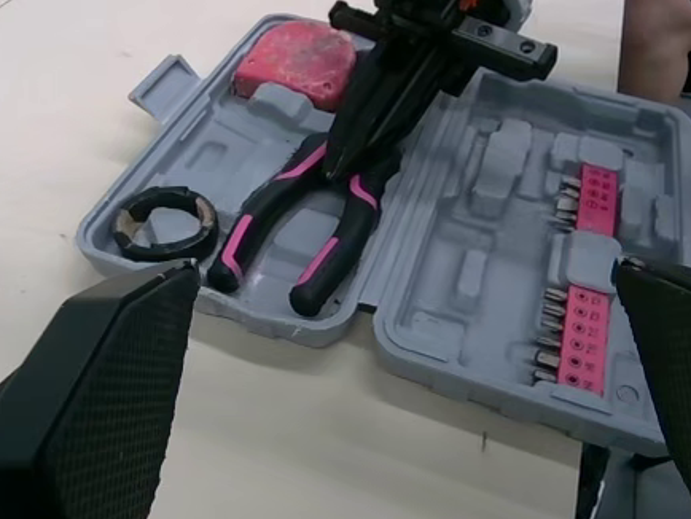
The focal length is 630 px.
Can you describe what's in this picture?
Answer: An open grey tool case sits on a pale surface, holding pliers, a roll of black tape, a red item and two pink holders of bits, with black gripper parts in view.
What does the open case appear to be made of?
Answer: Molded plastic
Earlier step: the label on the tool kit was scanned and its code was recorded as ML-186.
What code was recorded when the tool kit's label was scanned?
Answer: The recorded code was ML-186.
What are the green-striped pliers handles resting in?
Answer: The stripes are pink, not green; they're in the grey case.
How distant is the spot at x=460, y=201 from the open tool case located at x=480, y=214? I need it in centimeters. A rough figure will do. Just the number.
Answer: 1
Depth of the open tool case located at x=480, y=214 from the viewer? I need it in centimeters. A rough figure will do. Just the number.
Answer: 28
